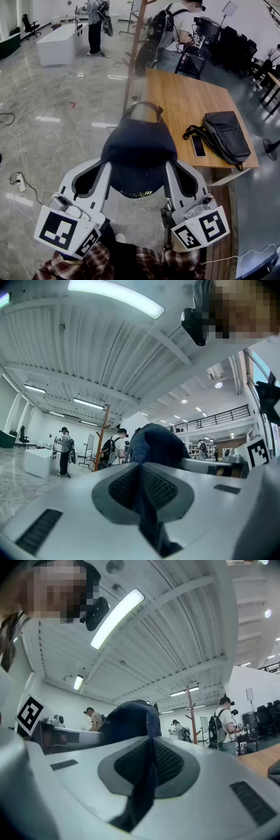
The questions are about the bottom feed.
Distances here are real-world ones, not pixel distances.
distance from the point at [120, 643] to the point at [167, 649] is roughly 1.1 meters
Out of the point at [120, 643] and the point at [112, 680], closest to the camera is the point at [120, 643].
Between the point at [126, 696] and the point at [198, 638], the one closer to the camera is the point at [198, 638].
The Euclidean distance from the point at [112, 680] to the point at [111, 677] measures 0.2 meters.
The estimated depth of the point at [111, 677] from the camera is 2.9 meters.
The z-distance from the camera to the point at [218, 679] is 2.4 meters.
